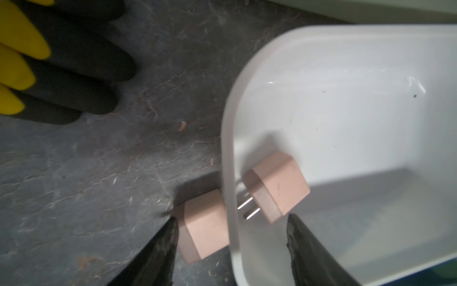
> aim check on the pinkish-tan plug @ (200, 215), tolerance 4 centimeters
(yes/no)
yes
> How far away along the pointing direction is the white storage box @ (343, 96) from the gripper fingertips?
Approximately 9.0 centimeters.
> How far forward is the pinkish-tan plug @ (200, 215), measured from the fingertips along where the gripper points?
2.2 centimeters.
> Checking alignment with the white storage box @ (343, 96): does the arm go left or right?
I'd say right.
